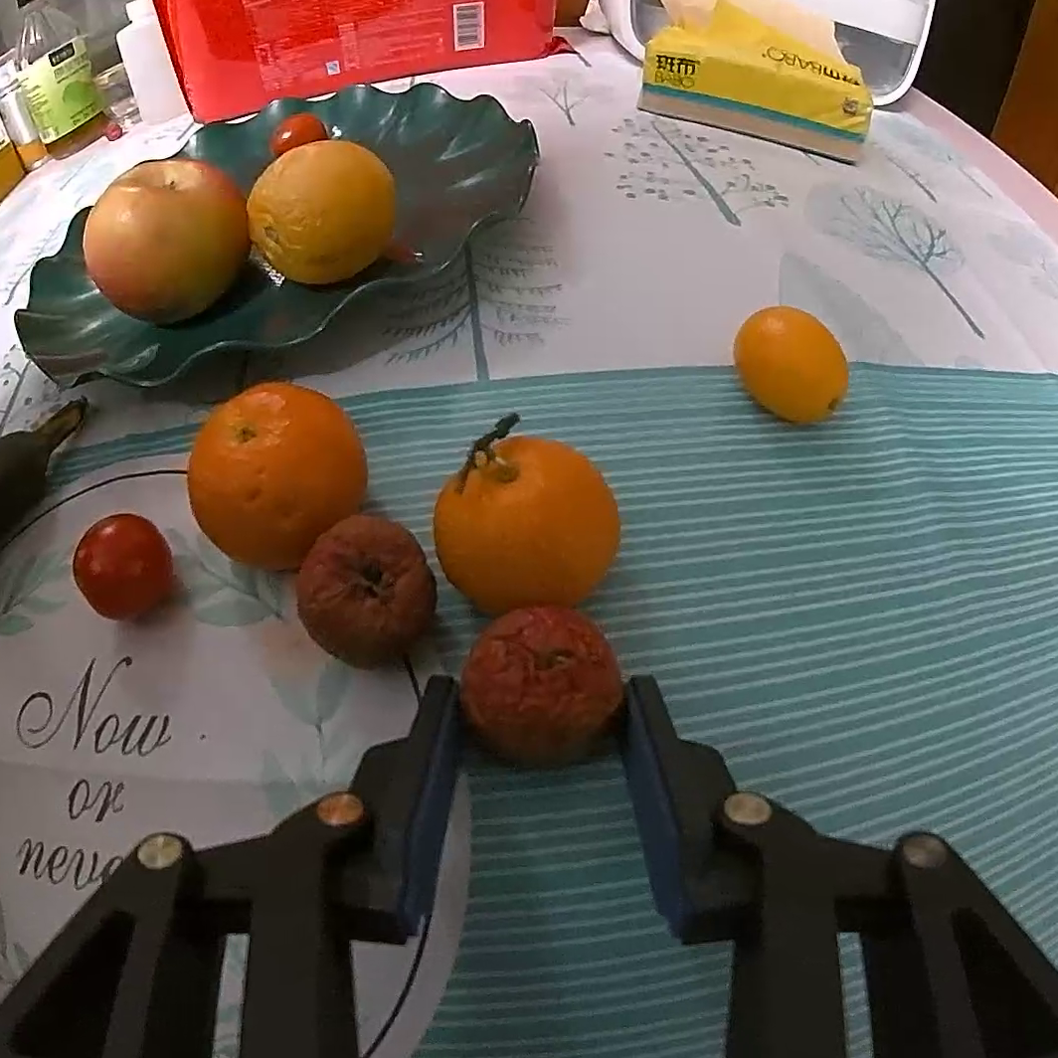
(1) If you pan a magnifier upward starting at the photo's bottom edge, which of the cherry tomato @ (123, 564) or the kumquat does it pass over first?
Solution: the cherry tomato
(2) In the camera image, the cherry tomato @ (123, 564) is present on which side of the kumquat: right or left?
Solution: left
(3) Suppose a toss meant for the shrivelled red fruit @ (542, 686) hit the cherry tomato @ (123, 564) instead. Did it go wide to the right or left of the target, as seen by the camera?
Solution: left
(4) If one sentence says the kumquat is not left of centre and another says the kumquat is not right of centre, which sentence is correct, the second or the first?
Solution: the first
